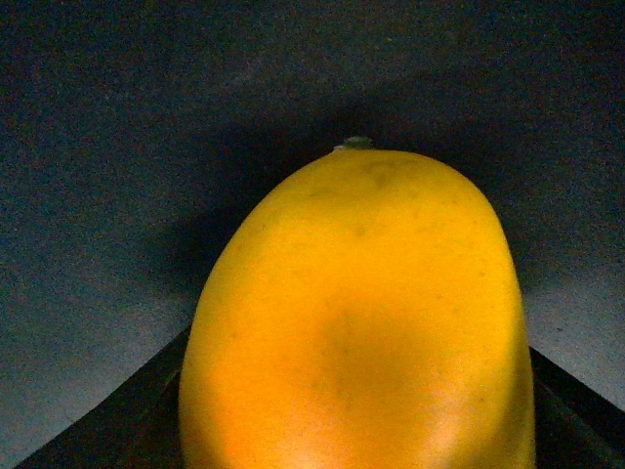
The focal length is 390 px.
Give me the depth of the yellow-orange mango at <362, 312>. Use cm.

6.2 cm

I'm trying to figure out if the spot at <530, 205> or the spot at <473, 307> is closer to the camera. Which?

the spot at <473, 307>

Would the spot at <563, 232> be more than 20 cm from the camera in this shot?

no

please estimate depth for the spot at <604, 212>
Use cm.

10.2 cm

